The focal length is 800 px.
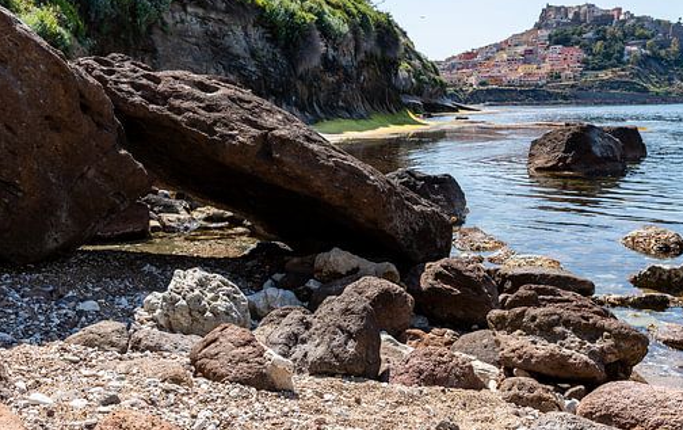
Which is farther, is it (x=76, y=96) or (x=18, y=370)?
(x=76, y=96)

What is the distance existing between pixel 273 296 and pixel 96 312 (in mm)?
2187

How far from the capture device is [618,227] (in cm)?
1763

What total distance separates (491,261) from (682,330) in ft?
14.5

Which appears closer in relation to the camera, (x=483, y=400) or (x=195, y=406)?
(x=195, y=406)

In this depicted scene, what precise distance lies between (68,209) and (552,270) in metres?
6.61

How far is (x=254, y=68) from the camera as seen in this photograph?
129 feet

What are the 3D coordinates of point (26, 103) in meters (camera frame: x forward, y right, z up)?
(8.55, -3.38, 1.19)

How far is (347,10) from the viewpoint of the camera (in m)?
57.2

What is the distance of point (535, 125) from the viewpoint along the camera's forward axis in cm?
5965

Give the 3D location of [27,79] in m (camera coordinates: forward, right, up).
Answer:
(8.56, -3.37, 1.46)

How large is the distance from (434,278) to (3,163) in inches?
205

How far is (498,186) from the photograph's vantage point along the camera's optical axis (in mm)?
25376

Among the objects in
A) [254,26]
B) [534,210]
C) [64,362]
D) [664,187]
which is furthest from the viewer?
[254,26]

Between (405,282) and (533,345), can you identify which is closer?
(533,345)

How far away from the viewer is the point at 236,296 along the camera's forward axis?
27.5 feet

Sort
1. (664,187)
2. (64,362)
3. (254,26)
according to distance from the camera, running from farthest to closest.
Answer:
(254,26), (664,187), (64,362)

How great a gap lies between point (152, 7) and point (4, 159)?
24471mm

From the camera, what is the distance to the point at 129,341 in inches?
268

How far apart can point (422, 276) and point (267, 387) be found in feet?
16.0

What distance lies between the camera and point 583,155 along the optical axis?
2957cm

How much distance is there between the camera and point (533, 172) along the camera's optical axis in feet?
97.7

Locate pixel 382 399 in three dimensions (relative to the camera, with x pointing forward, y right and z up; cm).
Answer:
(615, 32, -142)
